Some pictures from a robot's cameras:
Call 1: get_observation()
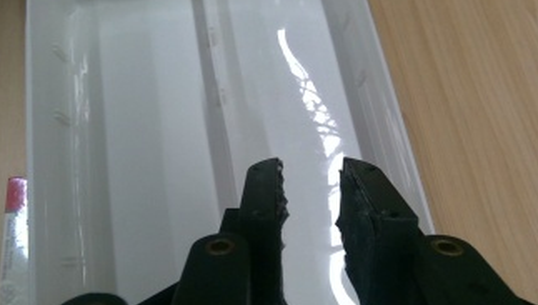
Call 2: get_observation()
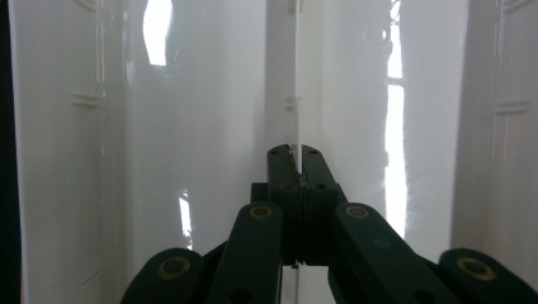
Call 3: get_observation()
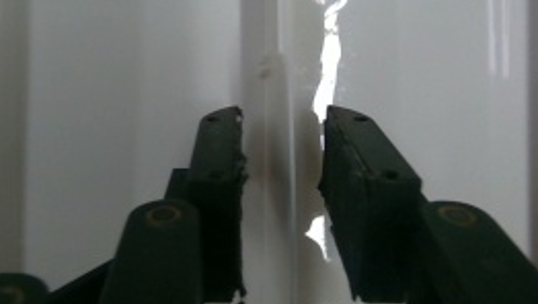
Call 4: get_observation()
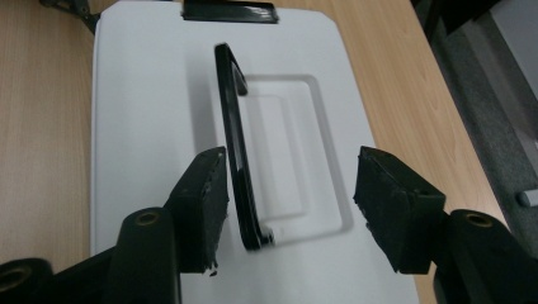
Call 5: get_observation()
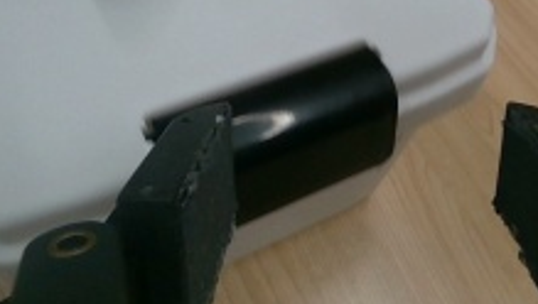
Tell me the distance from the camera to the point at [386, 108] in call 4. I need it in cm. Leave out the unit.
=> 39.5
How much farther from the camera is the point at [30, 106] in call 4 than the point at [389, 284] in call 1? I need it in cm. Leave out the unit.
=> 20.6
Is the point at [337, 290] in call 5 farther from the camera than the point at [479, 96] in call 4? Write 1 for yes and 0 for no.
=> 0
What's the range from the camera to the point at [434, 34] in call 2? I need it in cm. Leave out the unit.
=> 17.0
